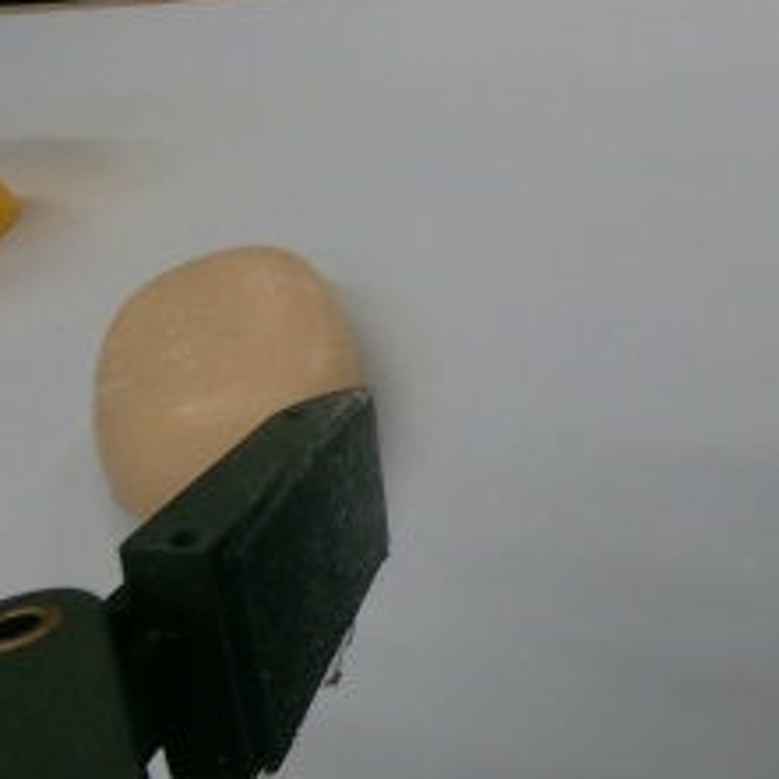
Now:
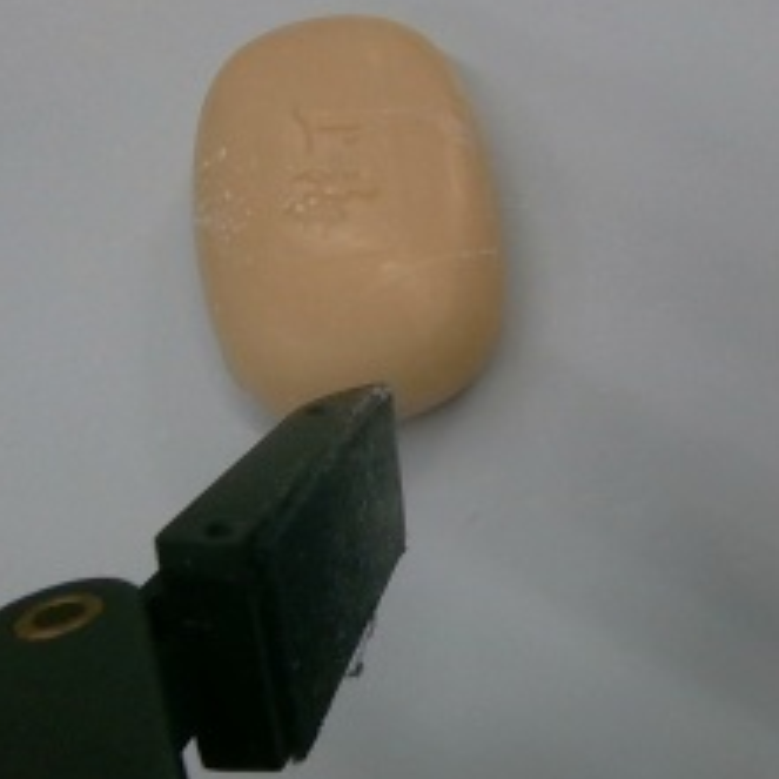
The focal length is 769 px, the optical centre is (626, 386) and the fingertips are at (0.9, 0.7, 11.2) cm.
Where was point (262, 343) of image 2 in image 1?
[140, 460]
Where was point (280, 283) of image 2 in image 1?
[156, 410]
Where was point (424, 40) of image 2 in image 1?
[287, 252]
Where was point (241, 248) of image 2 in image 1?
[127, 396]
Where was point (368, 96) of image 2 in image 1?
[237, 280]
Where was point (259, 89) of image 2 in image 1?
[150, 299]
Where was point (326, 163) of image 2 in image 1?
[199, 324]
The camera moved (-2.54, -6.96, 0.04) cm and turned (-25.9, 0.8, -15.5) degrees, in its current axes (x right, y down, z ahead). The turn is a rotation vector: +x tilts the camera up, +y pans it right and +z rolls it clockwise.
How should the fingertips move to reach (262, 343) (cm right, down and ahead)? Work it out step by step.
Same point in image 1: (140, 460)
Lens distortion: small
With the camera's turn undone = (140, 460) rotated by (25.9, -0.8, 15.5) degrees = (121, -53)
Disparity in y = -53 - 343 = -396 px
Pixels from centre = -53 - 386 = -439 px
Depth = (focal length * move down - pixels from centre * move ahead) / disparity = (769 * (-6.96) - (-439) * 0.04) / (-396) = (-5352.24 - (-17.56)) / (-396) = -5334.68 / (-396) = 13.5 cm
Right of the camera = (x - centre x) * depth / focal length = (262 - 626) * 13.5 / 769 = -6.4 cm
Down from the camera = (y - centre y) * depth / focal length = (343 - 386) * 13.5 / 769 = -0.8 cm
From the fingertips = (right, down, depth) - fingertips = (-6.4, -0.8, 13.5) - (0.9, 0.7, 11.2) = (-7.3, -1.5, 2.3) cm
Would the fingertips close on that exact spot? no
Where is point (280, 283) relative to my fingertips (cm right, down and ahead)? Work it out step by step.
Same point in image 1: (156, 410)
Lens distortion: small
With the camera's turn undone = (156, 410) rotated by (25.9, -0.8, 15.5) degrees = (138, -112)
Disparity in y = -112 - 283 = -395 px
Pixels from centre = -112 - 386 = -498 px
Depth = (focal length * move down - pixels from centre * move ahead) / disparity = (769 * (-6.96) - (-498) * 0.04) / (-395) = (-5352.24 - (-19.92)) / (-395) = -5332.32 / (-395) = 13.5 cm
Right of the camera = (x - centre x) * depth / focal length = (280 - 626) * 13.5 / 769 = -6.1 cm
Down from the camera = (y - centre y) * depth / focal length = (283 - 386) * 13.5 / 769 = -1.8 cm
From the fingertips = (right, down, depth) - fingertips = (-6.1, -1.8, 13.5) - (0.9, 0.7, 11.2) = (-7.0, -2.5, 2.3) cm
Would the fingertips close on that exact spot? no
